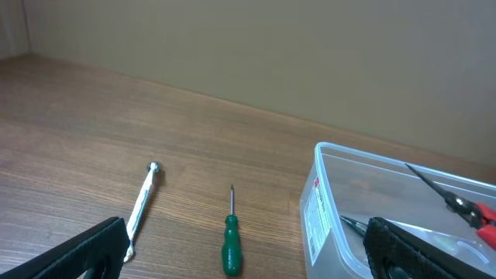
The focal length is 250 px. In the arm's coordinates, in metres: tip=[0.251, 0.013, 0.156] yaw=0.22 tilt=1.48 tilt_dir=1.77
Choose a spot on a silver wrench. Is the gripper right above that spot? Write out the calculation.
Silver wrench: at (142, 205)
Spot straight below the gripper: below the picture
Gap right in the picture ≈ -0.086 m
Gap up in the picture ≈ 0.144 m
Picture right, in the arm's axes = (cos(yaw), sin(yaw)) = (cos(0.22), sin(0.22)) = (0.976, 0.218)
Picture up, in the arm's axes = (-sin(yaw), cos(yaw)) = (-0.218, 0.976)
Move = gap right · picture right + gap up · picture up = -0.086 · (0.976, 0.218) + 0.144 · (-0.218, 0.976) = (-0.115, 0.122) m
Goal = tip + move = (0.251, 0.013) + (-0.115, 0.122) = (0.136, 0.135) m
Distance to move = √((-0.115)² + 0.122²) = 0.168 m
Lined up (within 0.02 m)? 0.168 ≥ 0.02, so no
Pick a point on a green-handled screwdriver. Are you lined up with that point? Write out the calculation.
Green-handled screwdriver: at (231, 244)
Spot straight below the gripper: below the picture
Gap right in the picture ≈ 0.019 m
Gap up in the picture ≈ 0.106 m
Picture right, in the arm's axes = (cos(yaw), sin(yaw)) = (cos(0.22), sin(0.22)) = (0.976, 0.218)
Picture up, in the arm's axes = (-sin(yaw), cos(yaw)) = (-0.218, 0.976)
Move = gap right · picture right + gap up · picture up = 0.019 · (0.976, 0.218) + 0.106 · (-0.218, 0.976) = (-0.005, 0.108) m
Goal = tip + move = (0.251, 0.013) + (-0.005, 0.108) = (0.246, 0.121) m
Distance to move = √((-0.005)² + 0.108²) = 0.108 m
Lined up (within 0.02 m)? 0.108 ≥ 0.02, so no
